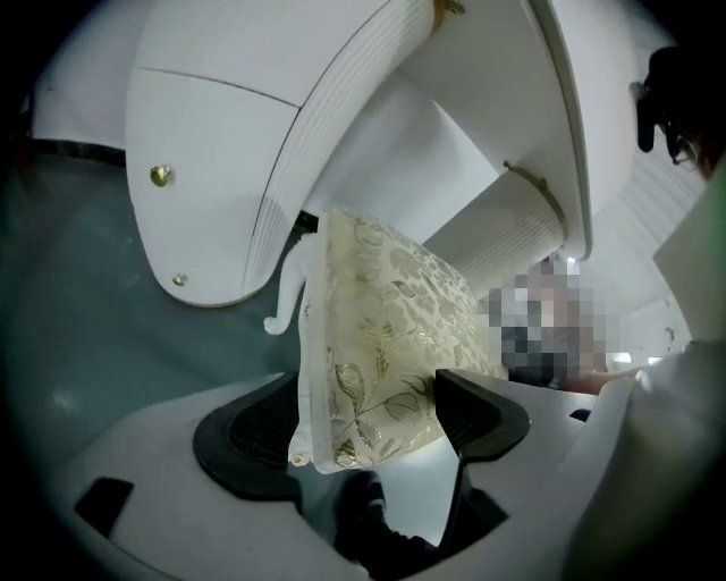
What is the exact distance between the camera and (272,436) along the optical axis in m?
0.068

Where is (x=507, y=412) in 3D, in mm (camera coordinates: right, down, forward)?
(55, 48, 47)

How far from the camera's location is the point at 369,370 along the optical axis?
9.6 cm

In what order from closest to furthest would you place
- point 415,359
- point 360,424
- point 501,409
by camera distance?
point 501,409, point 360,424, point 415,359

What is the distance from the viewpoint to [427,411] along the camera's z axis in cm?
10.0

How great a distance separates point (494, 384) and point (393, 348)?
0.063 metres

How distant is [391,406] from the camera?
0.306ft

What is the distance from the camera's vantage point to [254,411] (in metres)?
0.058

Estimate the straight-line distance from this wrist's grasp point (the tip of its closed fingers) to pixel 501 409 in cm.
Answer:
7.6

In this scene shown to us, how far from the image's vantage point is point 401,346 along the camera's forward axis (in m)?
0.111

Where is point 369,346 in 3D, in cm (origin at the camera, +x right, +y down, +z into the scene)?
(0.2, 3.5, 10.2)

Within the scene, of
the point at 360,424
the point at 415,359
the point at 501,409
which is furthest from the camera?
the point at 415,359

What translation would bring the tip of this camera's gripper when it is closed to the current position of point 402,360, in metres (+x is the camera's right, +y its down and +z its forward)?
(0.015, -0.007, -0.003)

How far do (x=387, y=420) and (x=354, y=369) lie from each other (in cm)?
3.8

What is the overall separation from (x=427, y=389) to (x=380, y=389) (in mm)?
36

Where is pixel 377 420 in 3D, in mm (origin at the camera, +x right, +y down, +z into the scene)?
(6, 76, 85)

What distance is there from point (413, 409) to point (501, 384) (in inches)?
2.23

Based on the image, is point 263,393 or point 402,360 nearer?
point 263,393

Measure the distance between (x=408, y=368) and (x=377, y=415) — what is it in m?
0.037

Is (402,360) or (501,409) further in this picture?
(402,360)

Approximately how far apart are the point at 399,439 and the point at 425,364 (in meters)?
0.053

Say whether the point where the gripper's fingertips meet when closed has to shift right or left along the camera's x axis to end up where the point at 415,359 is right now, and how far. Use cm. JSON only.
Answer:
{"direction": "right", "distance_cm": 2.6}

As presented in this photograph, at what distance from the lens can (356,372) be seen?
0.093 metres

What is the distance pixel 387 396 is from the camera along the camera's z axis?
94mm

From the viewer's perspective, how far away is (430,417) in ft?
0.328
